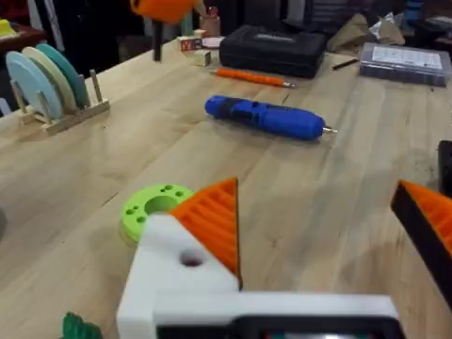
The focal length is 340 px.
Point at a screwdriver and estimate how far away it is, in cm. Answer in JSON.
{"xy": [282, 121], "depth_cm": 54.4}
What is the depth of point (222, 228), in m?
0.160
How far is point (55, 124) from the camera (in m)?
0.558
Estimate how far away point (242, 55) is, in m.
0.801
